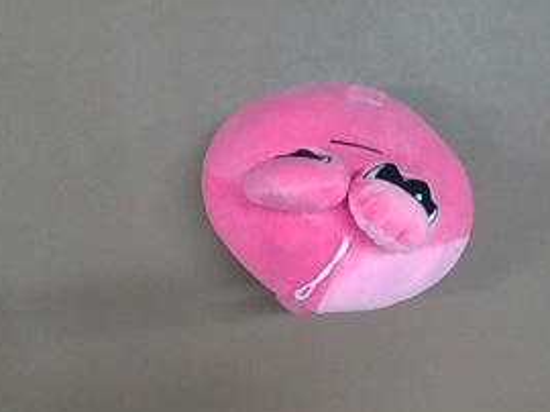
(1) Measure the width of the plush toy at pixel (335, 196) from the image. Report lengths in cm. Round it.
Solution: 17 cm
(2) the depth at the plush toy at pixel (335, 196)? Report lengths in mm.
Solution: 443 mm
